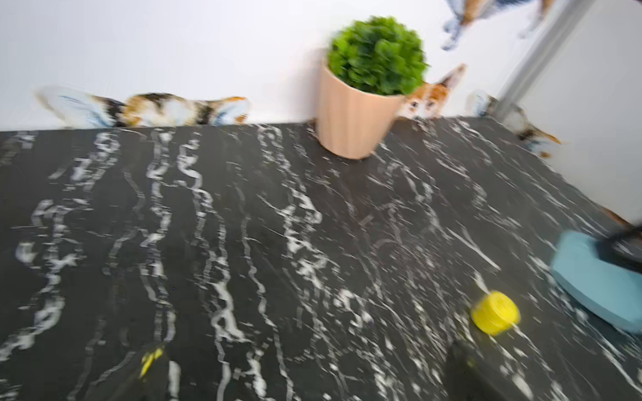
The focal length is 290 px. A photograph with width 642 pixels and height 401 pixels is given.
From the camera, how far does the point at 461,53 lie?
0.59m

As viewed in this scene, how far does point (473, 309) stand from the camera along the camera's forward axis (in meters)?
0.36

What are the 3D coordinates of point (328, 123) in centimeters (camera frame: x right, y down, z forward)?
(1.1, -11.3, 44.8)

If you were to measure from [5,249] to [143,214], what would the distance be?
123 millimetres

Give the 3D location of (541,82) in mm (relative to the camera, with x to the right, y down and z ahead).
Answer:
(494, -250, 663)

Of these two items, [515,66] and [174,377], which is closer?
[174,377]

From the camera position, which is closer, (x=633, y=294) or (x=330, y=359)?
(x=330, y=359)

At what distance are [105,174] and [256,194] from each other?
0.629 ft

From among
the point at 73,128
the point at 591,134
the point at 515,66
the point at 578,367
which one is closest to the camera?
the point at 578,367

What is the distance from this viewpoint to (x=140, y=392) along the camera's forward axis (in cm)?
7.6

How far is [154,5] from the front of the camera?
355mm

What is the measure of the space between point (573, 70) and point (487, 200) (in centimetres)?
36.0

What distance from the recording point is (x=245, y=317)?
0.936 feet

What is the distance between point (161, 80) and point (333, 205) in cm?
31.4

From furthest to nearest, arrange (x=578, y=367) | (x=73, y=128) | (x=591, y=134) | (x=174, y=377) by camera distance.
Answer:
1. (x=591, y=134)
2. (x=73, y=128)
3. (x=578, y=367)
4. (x=174, y=377)

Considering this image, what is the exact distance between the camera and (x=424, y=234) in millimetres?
418

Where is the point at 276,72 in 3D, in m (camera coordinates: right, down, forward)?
(-0.076, -0.202, 0.471)

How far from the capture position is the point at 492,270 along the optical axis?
0.40 m

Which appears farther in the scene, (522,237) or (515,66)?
(515,66)

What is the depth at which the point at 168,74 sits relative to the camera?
41.7 centimetres

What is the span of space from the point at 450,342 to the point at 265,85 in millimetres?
437

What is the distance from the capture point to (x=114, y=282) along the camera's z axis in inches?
10.84

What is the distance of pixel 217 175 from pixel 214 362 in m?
0.23
